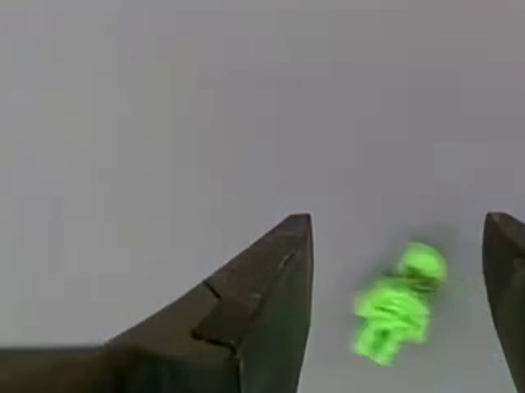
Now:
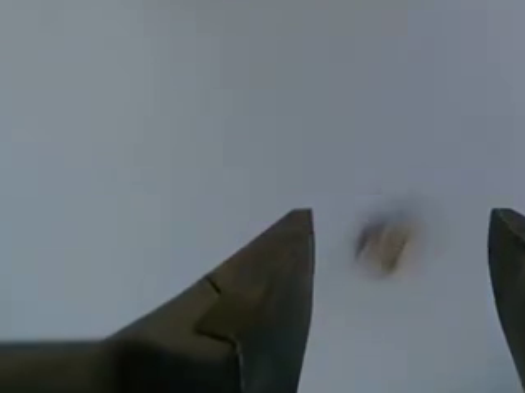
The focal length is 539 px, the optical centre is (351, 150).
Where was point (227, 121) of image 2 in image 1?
out of view
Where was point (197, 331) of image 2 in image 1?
on the gripper
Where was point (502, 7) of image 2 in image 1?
out of view
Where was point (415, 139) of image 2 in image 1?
out of view
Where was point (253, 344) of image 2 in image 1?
on the gripper
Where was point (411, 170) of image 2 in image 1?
out of view
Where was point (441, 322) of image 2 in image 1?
out of view
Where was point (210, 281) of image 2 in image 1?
on the gripper
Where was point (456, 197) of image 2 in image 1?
out of view
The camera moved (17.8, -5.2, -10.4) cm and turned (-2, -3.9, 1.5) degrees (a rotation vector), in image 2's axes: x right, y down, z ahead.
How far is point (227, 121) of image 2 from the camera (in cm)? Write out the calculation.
Same point in image 1: out of view, so can't triangulate
Estimated depth ≈ 21.9 cm
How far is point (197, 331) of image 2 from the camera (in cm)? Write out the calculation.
Same point in image 1: it moves with the camera, so can't triangulate
Estimated depth ≈ 6.1 cm
